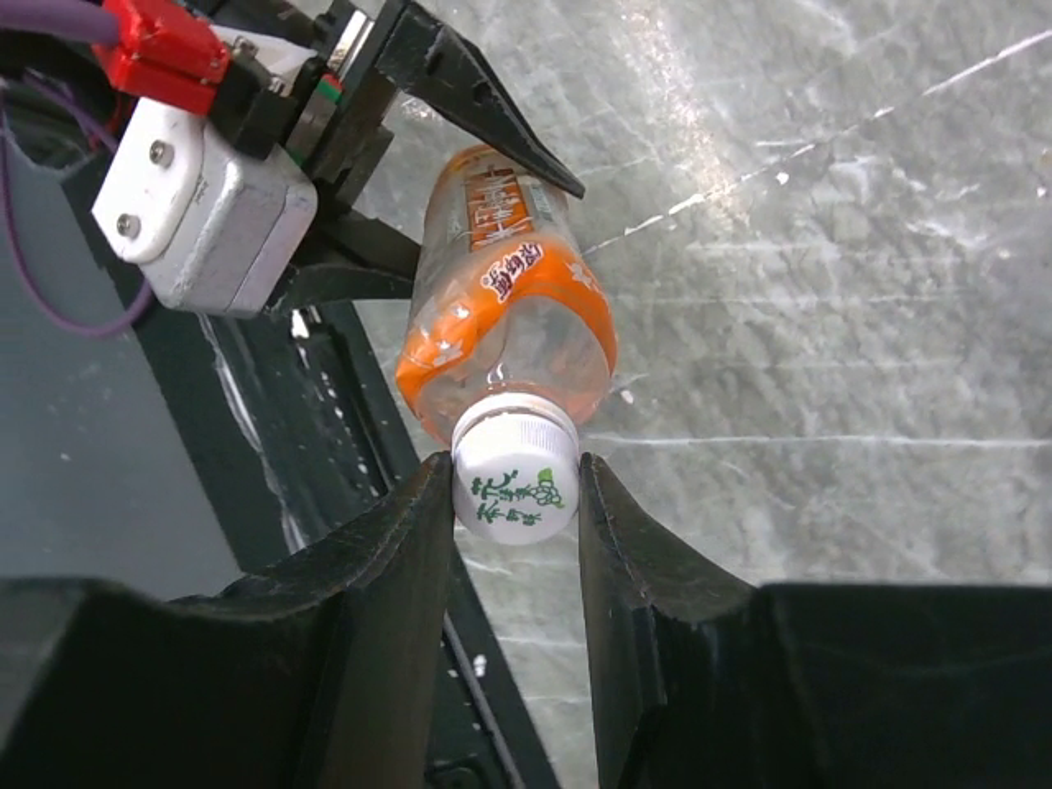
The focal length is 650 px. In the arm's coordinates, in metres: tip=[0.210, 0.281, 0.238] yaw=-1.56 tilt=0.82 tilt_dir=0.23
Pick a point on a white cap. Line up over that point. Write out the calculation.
White cap: at (516, 451)
Going straight down, the gripper lands at: (515, 470)
Error right in the picture ≈ 0.003 m
Error up in the picture ≈ 0.006 m
Picture right, in the arm's axes = (cos(yaw), sin(yaw)) = (cos(-1.56), sin(-1.56)) = (0.011, -1.000)
Picture up, in the arm's axes = (-sin(yaw), cos(yaw)) = (1.000, 0.011)
Move = error right * picture right + error up * picture up = 0.003 * (0.011, -1.000) + 0.006 * (1.000, 0.011) = (0.006, -0.003) m
New position = tip + move = (0.210, 0.281) + (0.006, -0.003) = (0.216, 0.278) m
Distance to move = sqrt(0.006^2 + (-0.003)^2) = 0.007 m
Lined up before the move (within 0.02 m)? 0.007 < 0.02, so yes
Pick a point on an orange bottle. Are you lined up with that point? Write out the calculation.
Orange bottle: at (510, 354)
Going straight down, the gripper lands at: (515, 470)
Error right in the picture ≈ -0.010 m
Error up in the picture ≈ 0.026 m
Picture right, in the arm's axes = (cos(yaw), sin(yaw)) = (cos(-1.56), sin(-1.56)) = (0.011, -1.000)
Picture up, in the arm's axes = (-sin(yaw), cos(yaw)) = (1.000, 0.011)
Move = error right * picture right + error up * picture up = -0.010 * (0.011, -1.000) + 0.026 * (1.000, 0.011) = (0.026, 0.010) m
New position = tip + move = (0.210, 0.281) + (0.026, 0.010) = (0.236, 0.291) m
Distance to move = sqrt(0.026^2 + 0.010^2) = 0.028 m
Lined up (within 0.02 m)? 0.028 >= 0.02, so no
